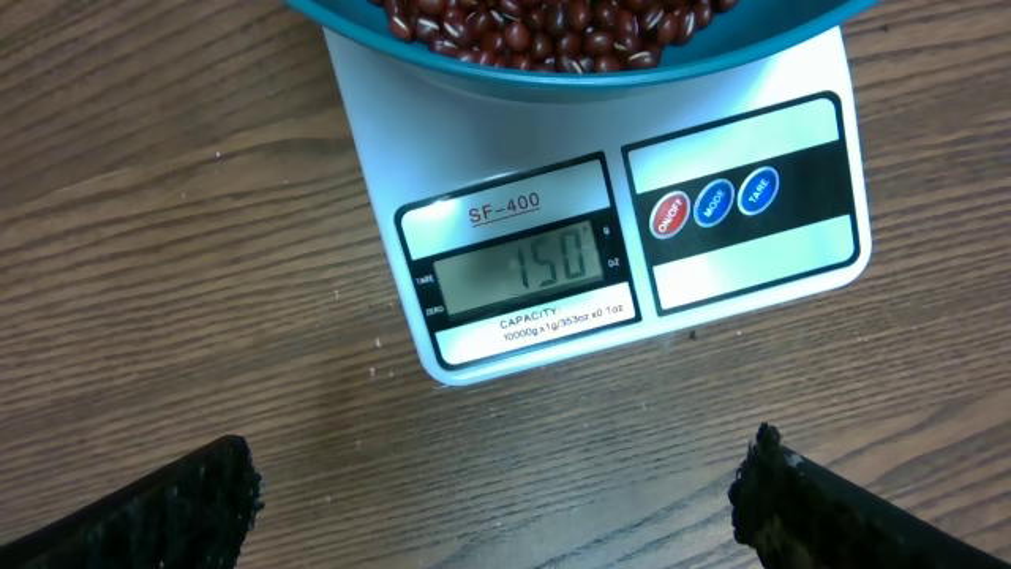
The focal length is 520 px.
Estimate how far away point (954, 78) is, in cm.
17.6
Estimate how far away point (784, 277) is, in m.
0.167
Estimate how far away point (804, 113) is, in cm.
15.7
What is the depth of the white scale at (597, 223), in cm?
16.0
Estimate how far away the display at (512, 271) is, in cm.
16.8
